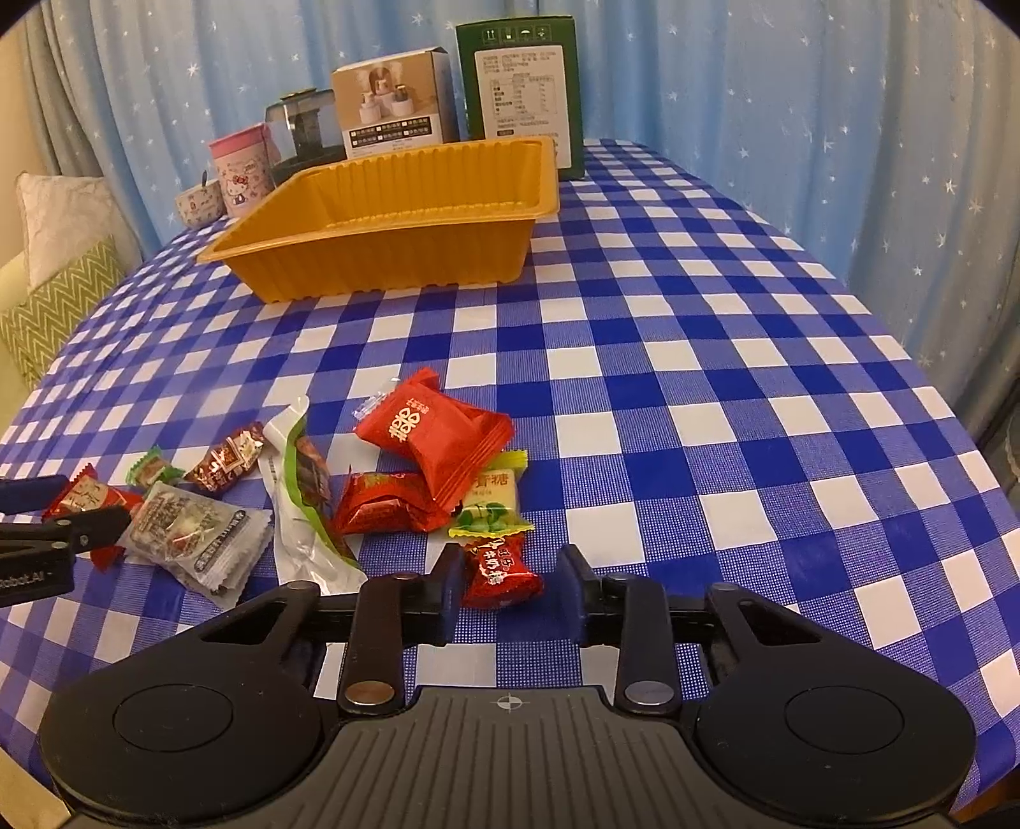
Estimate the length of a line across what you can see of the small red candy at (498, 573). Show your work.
True size ≈ 2.5 cm
Edges: (493, 538), (504, 607)
Apparent size = √((504 − 493)² + (607 − 538)²) = 70 px
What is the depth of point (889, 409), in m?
0.206
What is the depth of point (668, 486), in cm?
19.3
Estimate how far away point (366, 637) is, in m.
0.070
